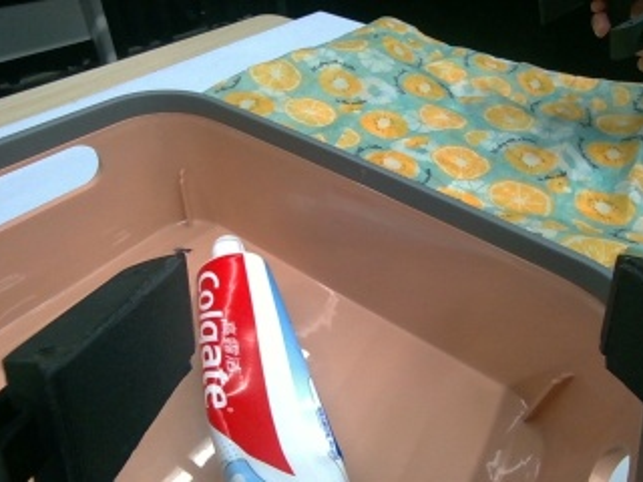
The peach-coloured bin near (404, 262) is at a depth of 21.0 centimetres.
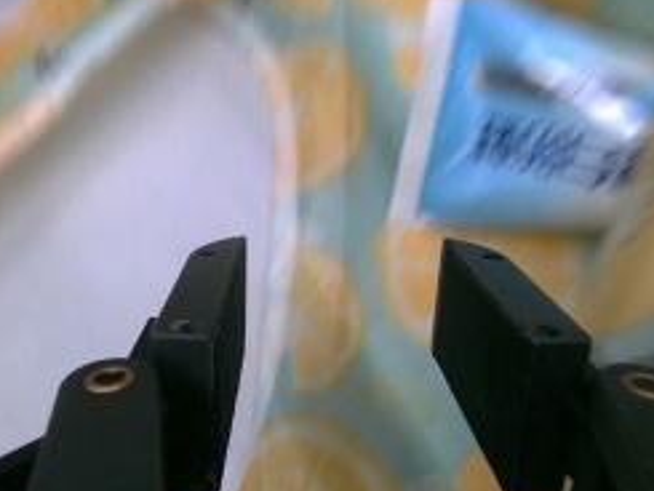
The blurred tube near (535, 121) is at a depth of 13.9 centimetres.
